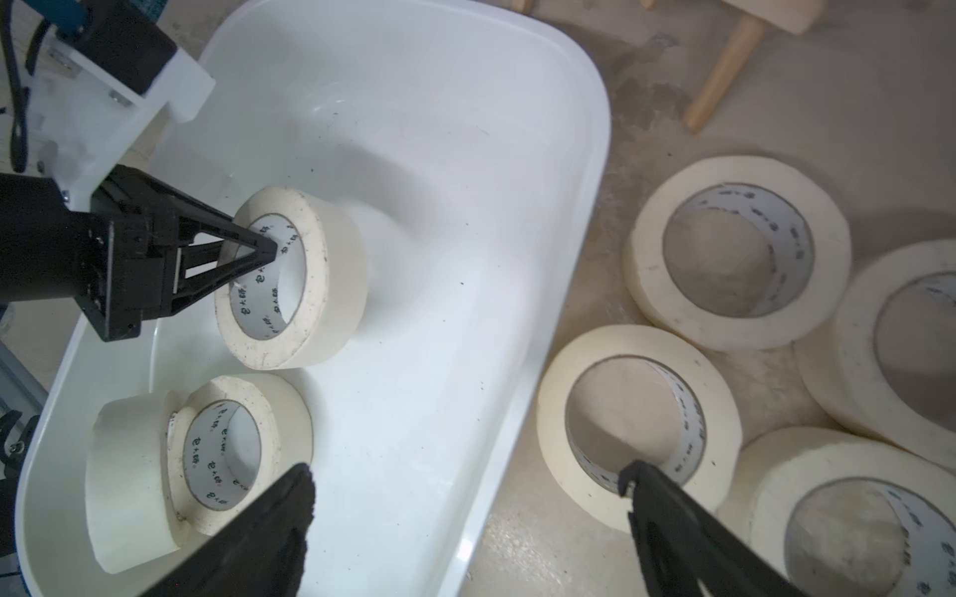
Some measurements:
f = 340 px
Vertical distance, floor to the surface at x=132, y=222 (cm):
16
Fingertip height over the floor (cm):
17
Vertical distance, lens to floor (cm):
27
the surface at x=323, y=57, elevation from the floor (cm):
3
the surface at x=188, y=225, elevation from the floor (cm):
13
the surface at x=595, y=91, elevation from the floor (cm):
9
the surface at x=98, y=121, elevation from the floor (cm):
17
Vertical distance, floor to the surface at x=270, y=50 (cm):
6
